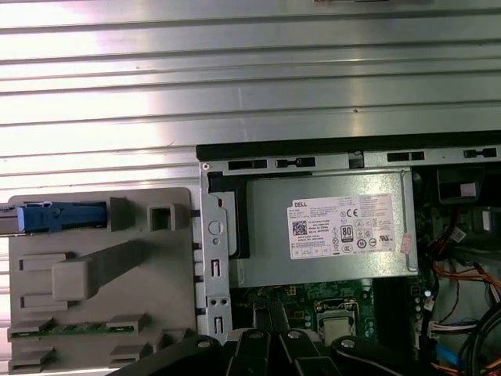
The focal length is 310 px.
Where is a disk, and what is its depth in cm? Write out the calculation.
Position in the image: (63, 217)
Opposite edges: (60, 202), (62, 229)
Apparent size = √((62 - 60)² + (229 - 202)²) = 27 px
Physical size ≈ 2.3 cm
Depth = focal length × physical size / apparent size = 310 × 2.3 / 27 = 26.4 cm
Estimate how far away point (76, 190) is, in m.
0.38
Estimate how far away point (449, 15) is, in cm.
39.5
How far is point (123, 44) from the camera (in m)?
0.38
